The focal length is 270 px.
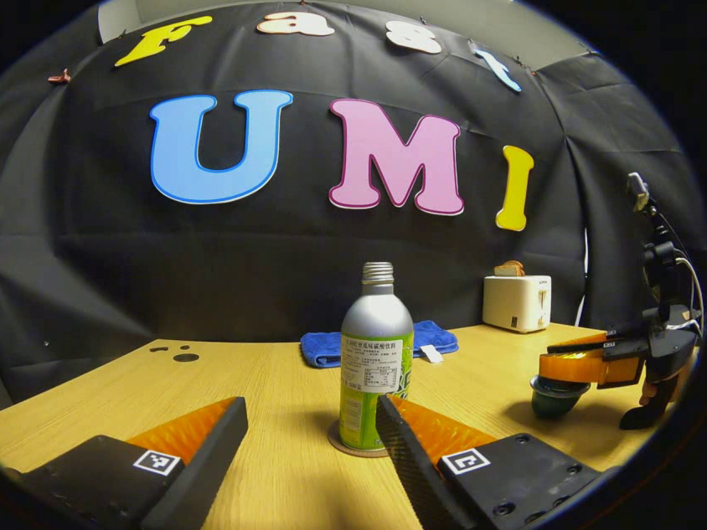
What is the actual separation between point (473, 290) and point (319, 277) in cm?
46.6

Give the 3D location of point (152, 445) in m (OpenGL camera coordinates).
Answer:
(-0.080, -0.087, -0.062)

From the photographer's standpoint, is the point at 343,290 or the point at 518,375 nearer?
the point at 518,375

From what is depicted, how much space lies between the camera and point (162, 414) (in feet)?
0.709

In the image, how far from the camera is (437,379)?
38.4 centimetres

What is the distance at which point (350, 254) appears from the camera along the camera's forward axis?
1.946 ft

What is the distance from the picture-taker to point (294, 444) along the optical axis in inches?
8.08

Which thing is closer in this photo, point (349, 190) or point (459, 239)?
point (349, 190)

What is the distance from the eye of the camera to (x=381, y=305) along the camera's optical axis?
207mm

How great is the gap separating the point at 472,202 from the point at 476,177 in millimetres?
83

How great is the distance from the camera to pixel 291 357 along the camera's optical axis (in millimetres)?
494

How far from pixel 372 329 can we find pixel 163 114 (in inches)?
26.30

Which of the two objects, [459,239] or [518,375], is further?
[459,239]

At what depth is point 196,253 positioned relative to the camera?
490 mm

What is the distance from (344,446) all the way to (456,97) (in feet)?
3.068

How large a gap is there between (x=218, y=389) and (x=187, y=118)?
0.626m

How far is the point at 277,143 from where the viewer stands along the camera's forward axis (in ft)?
1.636

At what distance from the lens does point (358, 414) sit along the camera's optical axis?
7.67 inches

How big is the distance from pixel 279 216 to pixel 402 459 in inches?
20.49

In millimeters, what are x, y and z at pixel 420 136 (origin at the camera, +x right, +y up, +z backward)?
(179, 364, -588)

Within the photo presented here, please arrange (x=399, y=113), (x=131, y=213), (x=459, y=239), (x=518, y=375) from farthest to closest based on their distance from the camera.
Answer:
(x=459, y=239) > (x=399, y=113) > (x=131, y=213) > (x=518, y=375)

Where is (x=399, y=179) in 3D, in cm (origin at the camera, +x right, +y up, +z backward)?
(11.2, 22.3, -58.6)

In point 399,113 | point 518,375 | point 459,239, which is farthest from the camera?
point 459,239
